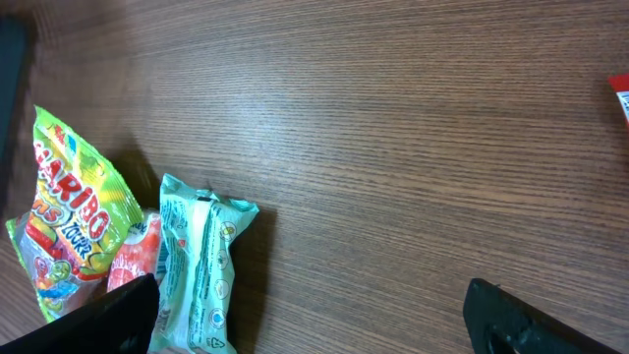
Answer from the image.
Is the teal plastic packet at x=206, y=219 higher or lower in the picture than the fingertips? Higher
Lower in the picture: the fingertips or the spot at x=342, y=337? The spot at x=342, y=337
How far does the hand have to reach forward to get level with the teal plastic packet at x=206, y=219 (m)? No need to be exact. Roughly 0.11 metres
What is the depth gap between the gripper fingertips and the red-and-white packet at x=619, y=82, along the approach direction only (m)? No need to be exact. Roughly 0.08 metres
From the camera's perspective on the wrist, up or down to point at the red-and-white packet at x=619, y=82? Up
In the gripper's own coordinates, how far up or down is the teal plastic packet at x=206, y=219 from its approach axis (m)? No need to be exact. Down by 0.04 metres
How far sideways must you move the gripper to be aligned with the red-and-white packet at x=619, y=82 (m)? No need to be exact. Right by 0.15 metres
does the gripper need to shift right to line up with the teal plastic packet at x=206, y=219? No
